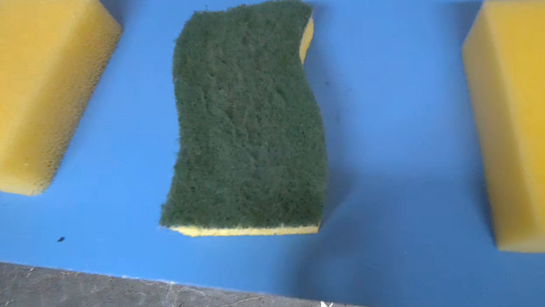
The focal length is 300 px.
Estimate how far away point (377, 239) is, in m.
0.130
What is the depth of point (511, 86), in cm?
11.5
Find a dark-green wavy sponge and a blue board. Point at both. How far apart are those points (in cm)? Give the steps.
Dark-green wavy sponge: at (247, 121), depth ≈ 13.2 cm
Blue board: at (393, 97), depth ≈ 15.3 cm
Gap in the image plane ≈ 7.3 cm
Depth gap = 15.3 − 13.2 = 2.1 cm
Straight-line distance = √(gap in the image plane² + depth gap²) = √(7.3² + 2.1²) = 7.6 cm
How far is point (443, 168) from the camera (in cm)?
13.7
